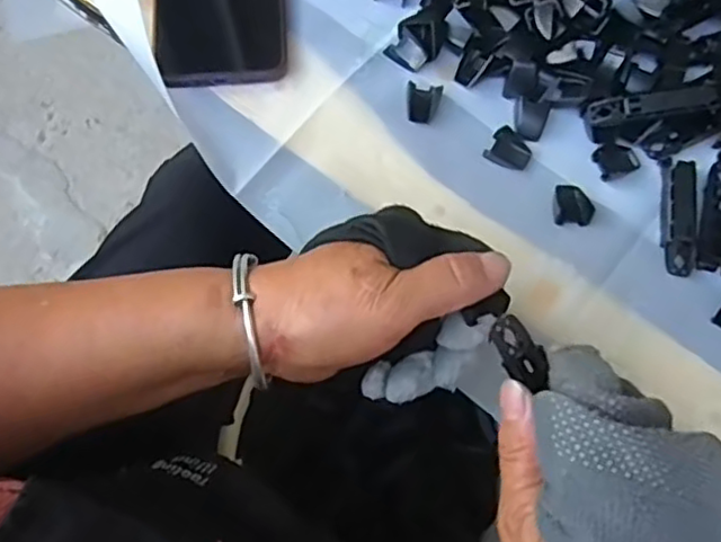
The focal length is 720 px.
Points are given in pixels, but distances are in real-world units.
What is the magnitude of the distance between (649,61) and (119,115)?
698 millimetres

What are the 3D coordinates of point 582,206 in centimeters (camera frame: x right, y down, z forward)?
(11.8, -3.4, 39.1)

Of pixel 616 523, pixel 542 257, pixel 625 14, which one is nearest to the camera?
pixel 616 523

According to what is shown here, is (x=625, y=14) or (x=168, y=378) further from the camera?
(x=625, y=14)

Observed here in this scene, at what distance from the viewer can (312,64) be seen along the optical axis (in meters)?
0.416

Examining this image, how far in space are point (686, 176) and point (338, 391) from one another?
0.385 meters

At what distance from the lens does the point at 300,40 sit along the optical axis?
1.386ft

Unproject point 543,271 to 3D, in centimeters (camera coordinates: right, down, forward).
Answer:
(9.4, 0.0, 37.8)

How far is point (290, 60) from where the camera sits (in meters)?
0.417

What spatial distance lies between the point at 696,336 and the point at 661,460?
14.0 cm

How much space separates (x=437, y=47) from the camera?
16.26 inches

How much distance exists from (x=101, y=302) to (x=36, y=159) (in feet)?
2.267

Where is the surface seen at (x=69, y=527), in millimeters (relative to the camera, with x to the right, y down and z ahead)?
(-98, 86, 238)

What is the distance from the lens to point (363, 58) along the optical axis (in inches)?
16.46

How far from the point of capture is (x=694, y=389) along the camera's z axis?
0.366 metres

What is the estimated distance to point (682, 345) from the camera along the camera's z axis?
1.225ft

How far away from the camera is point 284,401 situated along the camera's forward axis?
686 millimetres

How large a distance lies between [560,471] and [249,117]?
0.252 m

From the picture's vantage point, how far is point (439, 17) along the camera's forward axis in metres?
0.413

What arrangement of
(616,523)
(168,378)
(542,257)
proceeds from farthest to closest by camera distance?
(542,257) → (168,378) → (616,523)

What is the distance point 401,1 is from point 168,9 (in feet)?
0.551

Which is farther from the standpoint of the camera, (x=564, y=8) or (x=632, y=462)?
(x=564, y=8)

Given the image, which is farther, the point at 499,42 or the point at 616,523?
the point at 499,42
